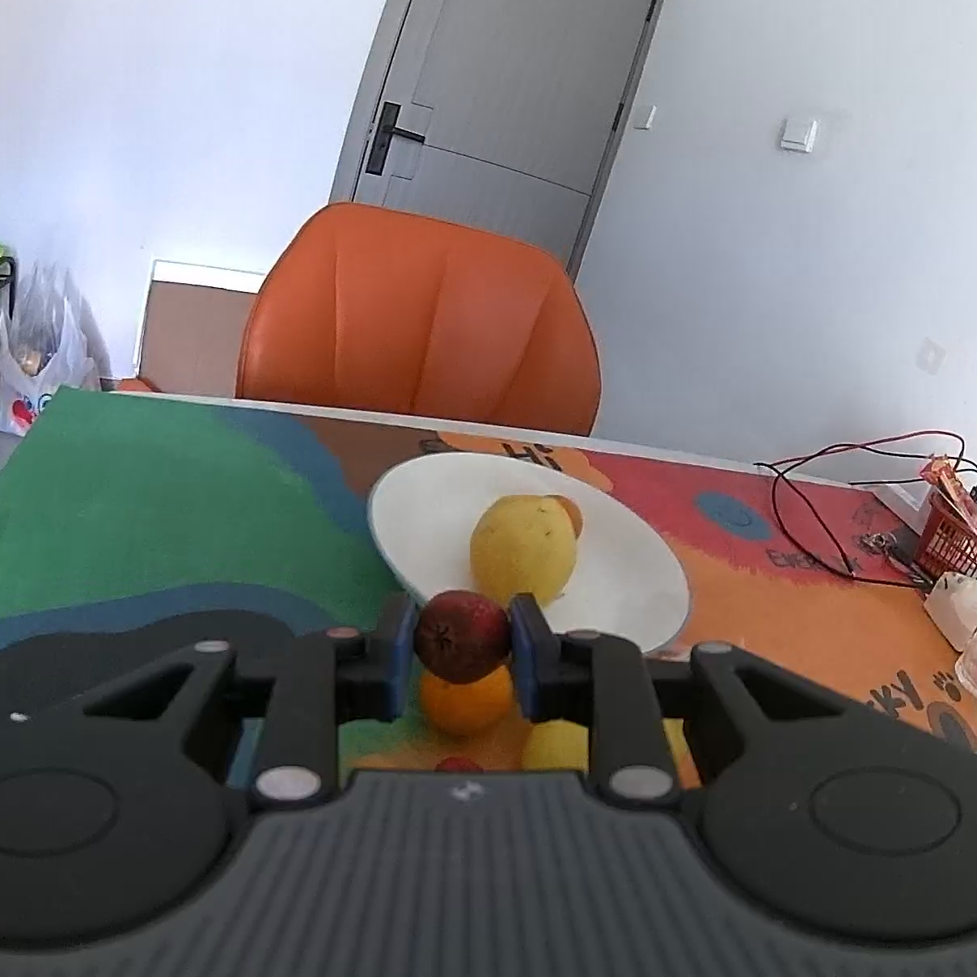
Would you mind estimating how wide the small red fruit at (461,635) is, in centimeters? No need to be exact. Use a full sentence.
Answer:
In reality, the small red fruit at (461,635) is 2 cm wide.
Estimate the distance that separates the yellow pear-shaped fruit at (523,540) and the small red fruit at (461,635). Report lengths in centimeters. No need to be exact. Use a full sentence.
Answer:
distance from the yellow pear-shaped fruit at (523,540) to the small red fruit at (461,635) is roughly 19 cm
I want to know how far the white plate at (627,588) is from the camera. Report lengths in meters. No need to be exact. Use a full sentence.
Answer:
The white plate at (627,588) sits 0.37 m from the camera.
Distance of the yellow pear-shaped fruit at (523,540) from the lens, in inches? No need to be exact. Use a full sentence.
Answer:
Along the camera's viewing axis, the yellow pear-shaped fruit at (523,540) is 12 in out.
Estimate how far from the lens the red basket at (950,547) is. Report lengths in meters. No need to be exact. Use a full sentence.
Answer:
Looking through the camera, the red basket at (950,547) is about 0.57 m away.
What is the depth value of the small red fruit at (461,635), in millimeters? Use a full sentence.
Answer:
The small red fruit at (461,635) lies at roughly 129 mm from the camera.
